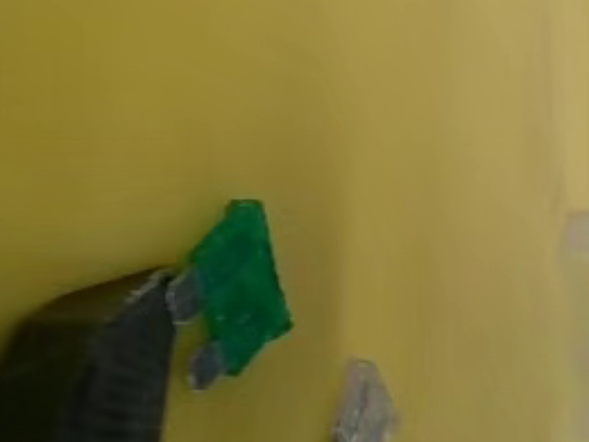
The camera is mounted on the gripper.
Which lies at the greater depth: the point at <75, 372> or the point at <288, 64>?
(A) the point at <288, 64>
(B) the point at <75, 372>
A
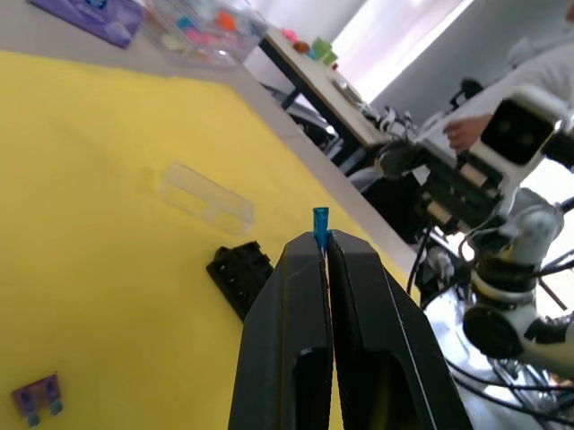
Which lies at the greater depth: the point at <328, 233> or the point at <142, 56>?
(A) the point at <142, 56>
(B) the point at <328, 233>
A
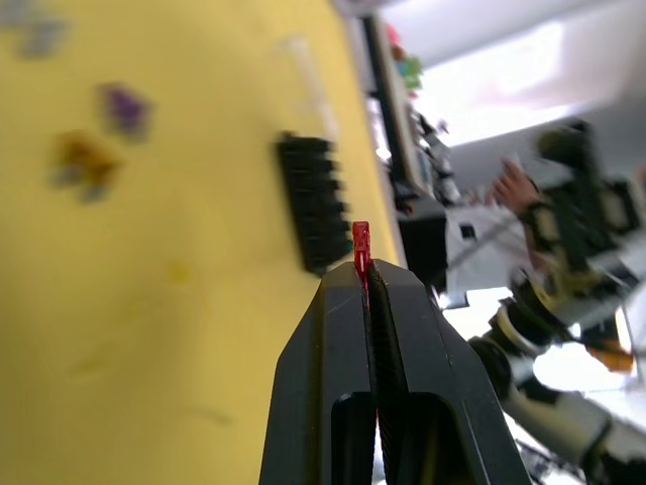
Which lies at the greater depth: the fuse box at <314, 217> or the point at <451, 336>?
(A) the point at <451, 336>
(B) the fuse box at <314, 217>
B
